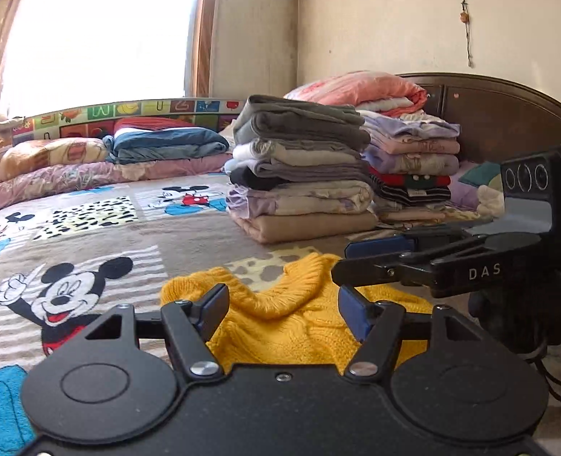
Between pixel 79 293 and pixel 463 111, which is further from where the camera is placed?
pixel 463 111

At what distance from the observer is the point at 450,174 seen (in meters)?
0.528

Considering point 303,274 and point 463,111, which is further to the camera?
point 463,111

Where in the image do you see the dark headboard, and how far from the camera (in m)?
[499,114], 0.781 m

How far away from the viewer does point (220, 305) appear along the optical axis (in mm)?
126

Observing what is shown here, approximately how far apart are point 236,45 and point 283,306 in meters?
1.944

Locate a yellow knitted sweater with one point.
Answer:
(283, 319)

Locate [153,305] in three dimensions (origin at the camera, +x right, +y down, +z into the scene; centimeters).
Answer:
(-13.6, 8.3, 25.8)

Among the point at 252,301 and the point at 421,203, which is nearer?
the point at 252,301

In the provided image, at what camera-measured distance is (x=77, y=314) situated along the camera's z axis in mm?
221

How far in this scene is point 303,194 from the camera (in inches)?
17.87

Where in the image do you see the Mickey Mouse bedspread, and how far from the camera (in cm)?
[85,248], 38.3 cm

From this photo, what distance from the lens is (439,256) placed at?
0.134 metres

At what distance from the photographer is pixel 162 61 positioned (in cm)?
142.1

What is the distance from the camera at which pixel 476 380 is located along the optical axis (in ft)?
0.143

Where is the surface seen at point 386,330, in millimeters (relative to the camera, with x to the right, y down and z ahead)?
(33, 32, 74)

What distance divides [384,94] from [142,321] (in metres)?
1.144

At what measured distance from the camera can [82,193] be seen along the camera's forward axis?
0.803 m

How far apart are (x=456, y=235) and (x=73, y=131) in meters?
1.715

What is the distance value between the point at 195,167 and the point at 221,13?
1.255 meters
